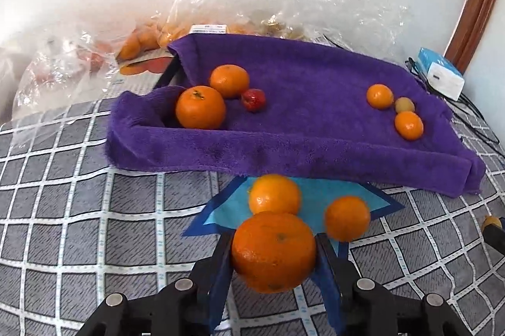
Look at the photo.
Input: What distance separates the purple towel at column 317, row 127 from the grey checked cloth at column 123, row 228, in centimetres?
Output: About 18.9 cm apart.
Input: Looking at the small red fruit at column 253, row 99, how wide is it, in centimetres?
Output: I'd say 2.2 cm.
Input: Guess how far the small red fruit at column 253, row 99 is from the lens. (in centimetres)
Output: It's 21.2 cm away.
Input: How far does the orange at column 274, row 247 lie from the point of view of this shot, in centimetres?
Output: I'd say 9.6 cm.
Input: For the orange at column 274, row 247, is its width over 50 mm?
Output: no
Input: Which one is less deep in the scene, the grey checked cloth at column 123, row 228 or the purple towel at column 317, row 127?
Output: The grey checked cloth.
